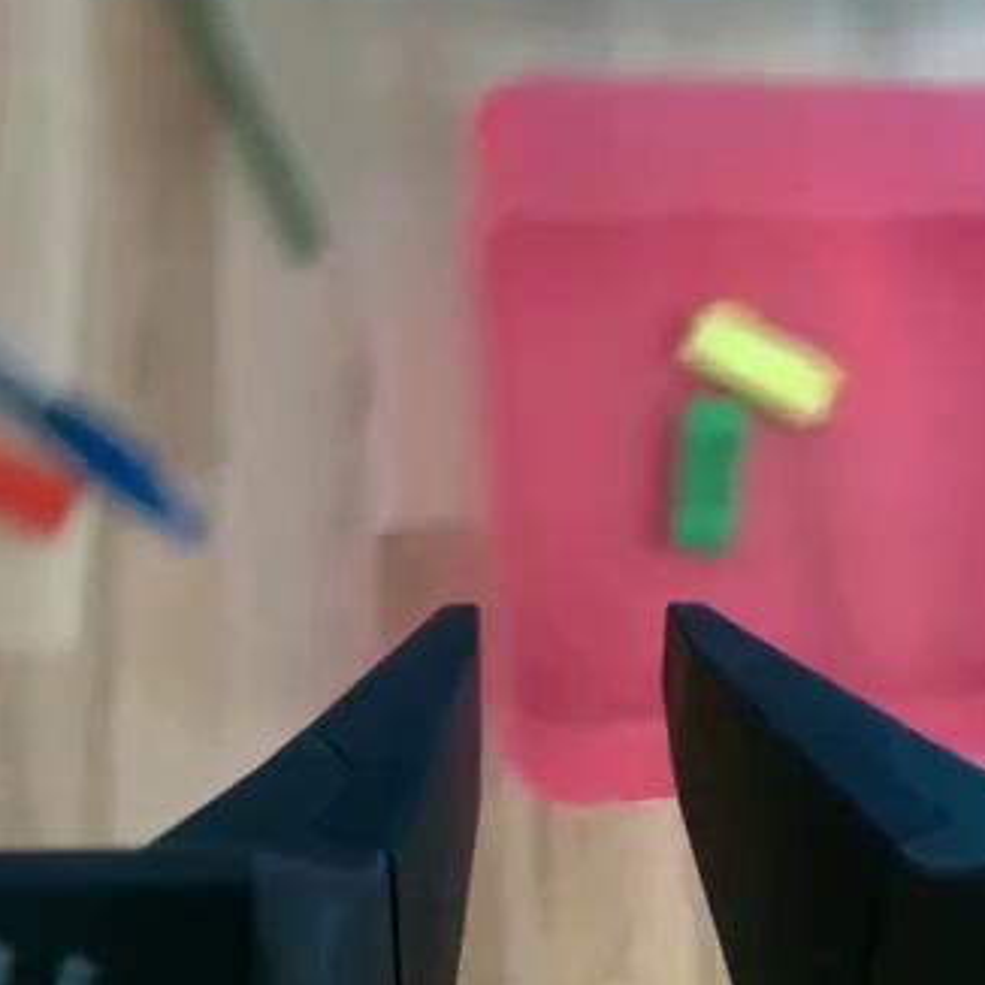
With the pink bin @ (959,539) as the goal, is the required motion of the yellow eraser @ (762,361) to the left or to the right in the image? right
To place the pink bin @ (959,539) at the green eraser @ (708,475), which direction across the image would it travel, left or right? left
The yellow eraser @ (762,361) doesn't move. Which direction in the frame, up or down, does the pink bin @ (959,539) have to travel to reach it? up
